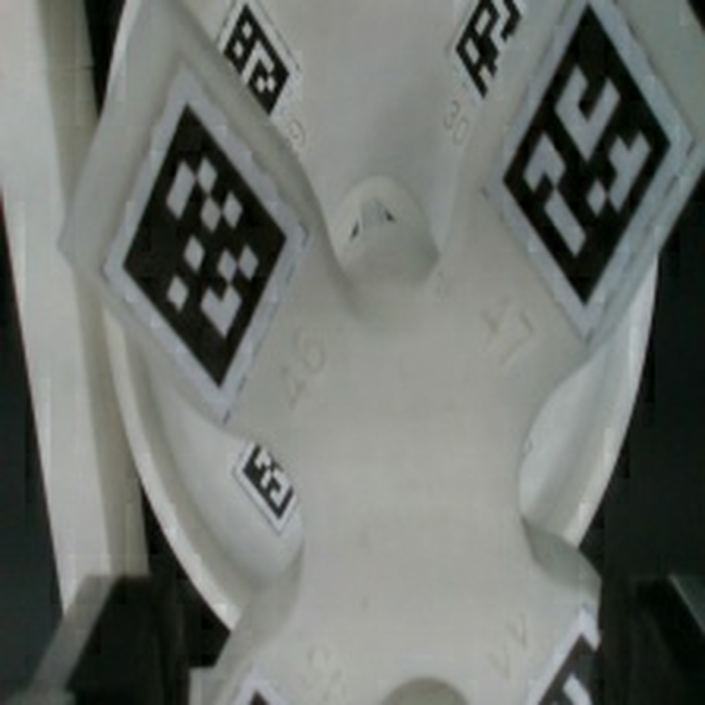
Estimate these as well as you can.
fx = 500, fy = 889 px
Distance from point (259, 467) to point (347, 586)? (in mm) Leave out the unit.
122
Distance from point (357, 479) to point (646, 225)? (in mm) Leave out the unit.
55
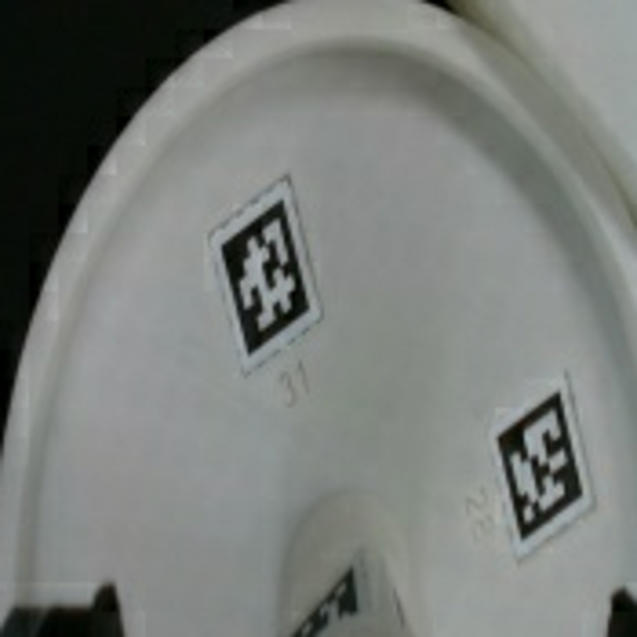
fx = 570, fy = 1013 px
Distance from point (471, 398) to point (609, 475)? (in mm) Leave out the unit.
44
Distance from point (311, 340) to point (365, 27)? (in mm) Leave out the unit.
52
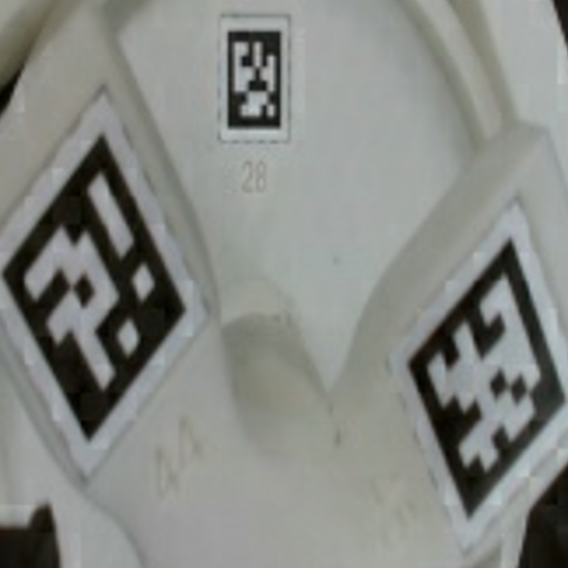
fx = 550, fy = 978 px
Distance from point (99, 243) to point (152, 156)? (in mm) Leave out the unit.
11
Distance from point (345, 331) to point (524, 177)? (in mm) Leave out the unit.
123
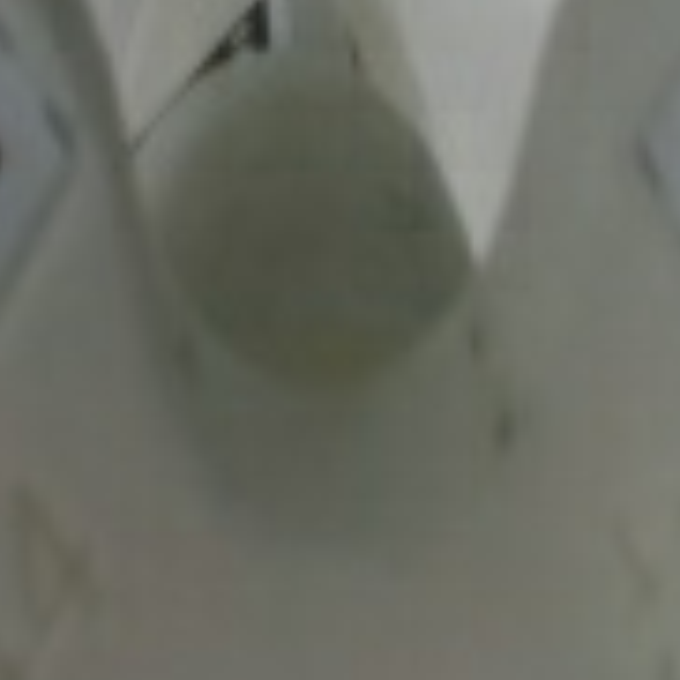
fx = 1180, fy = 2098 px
Distance from point (205, 26) to point (511, 138)? (in mm) Leave out the unit.
67
Distance from point (422, 638) to point (272, 153)? (in mm) Leave out the unit.
38
